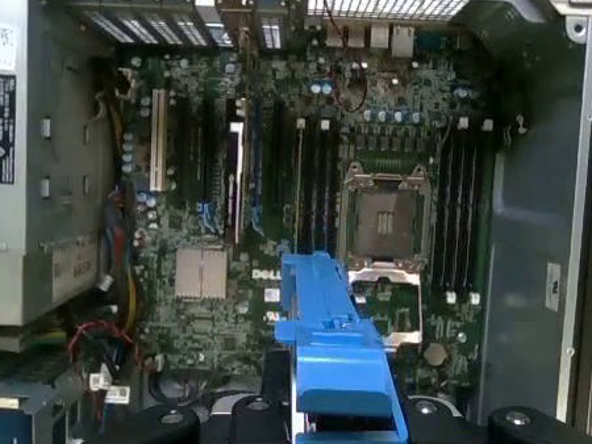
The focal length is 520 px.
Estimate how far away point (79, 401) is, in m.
0.396
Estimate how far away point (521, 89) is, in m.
0.398
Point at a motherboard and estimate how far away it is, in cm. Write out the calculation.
Position in the image: (345, 153)
Opposite edges: (133, 220), (488, 211)
Span in pixels = √((488 − 133)² + (220 − 211)²) = 355 px
Real span ≈ 31.0 cm
Depth = focal length × real span / span in pixels = 520 × 31.0 / 355 = 45.4 cm
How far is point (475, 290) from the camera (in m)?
0.447
